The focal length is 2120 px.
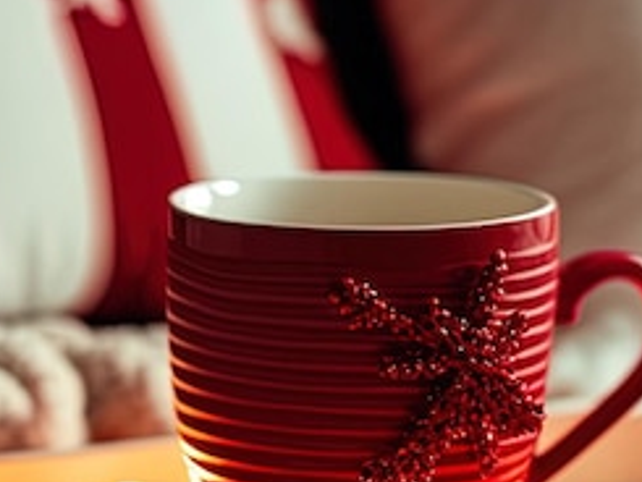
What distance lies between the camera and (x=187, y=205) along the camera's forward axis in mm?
794

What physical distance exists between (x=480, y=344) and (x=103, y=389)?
335 millimetres

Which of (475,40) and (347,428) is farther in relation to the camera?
(475,40)

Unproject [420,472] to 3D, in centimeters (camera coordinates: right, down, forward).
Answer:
(3, 8, 74)

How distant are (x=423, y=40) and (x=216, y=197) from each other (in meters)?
0.55

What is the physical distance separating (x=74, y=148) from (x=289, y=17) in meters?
0.20

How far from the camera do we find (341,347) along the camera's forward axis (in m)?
0.73

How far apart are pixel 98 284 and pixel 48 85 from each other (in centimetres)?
12

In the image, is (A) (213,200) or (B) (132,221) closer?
(A) (213,200)

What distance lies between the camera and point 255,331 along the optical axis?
738 millimetres

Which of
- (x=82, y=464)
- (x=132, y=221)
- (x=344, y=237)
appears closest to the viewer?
(x=344, y=237)

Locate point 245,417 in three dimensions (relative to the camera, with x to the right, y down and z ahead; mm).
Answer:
(-27, 62, 749)

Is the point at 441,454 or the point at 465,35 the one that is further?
the point at 465,35

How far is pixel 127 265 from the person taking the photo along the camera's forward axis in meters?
1.20

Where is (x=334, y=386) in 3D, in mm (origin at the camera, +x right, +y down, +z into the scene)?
(4, 50, 730)

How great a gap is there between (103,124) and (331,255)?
50 centimetres

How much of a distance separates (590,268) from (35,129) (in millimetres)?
440

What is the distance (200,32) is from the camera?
125 centimetres

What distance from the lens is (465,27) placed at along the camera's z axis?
4.36 feet

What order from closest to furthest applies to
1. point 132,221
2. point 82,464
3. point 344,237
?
point 344,237 → point 82,464 → point 132,221

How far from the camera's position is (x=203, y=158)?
122 cm

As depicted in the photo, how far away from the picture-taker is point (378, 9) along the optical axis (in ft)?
4.64

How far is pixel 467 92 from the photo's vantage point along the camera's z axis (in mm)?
1331
